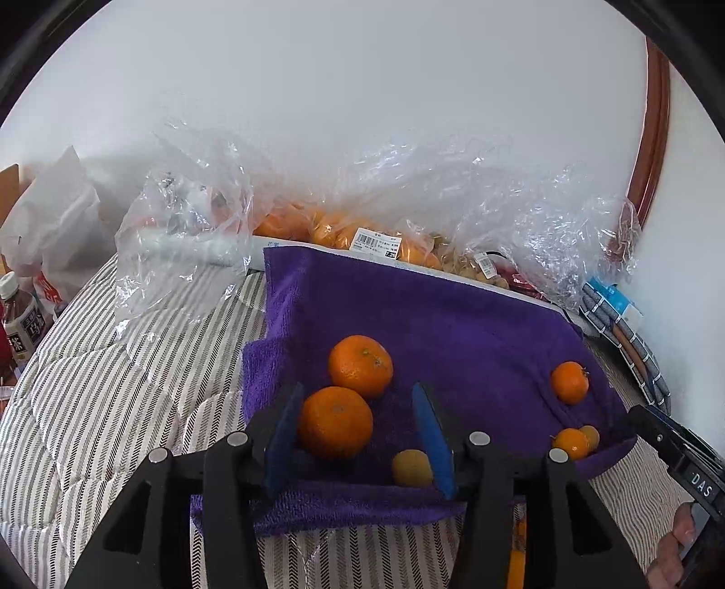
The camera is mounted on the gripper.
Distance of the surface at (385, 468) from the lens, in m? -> Its depth is about 0.140 m.
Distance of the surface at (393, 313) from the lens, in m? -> Its depth is about 0.251 m.
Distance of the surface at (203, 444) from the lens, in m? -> Its depth is about 0.128 m.
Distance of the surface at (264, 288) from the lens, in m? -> Its depth is about 0.253 m.
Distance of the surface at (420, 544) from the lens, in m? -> Its depth is about 0.109 m.
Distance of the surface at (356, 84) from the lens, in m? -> Its depth is about 0.284 m.
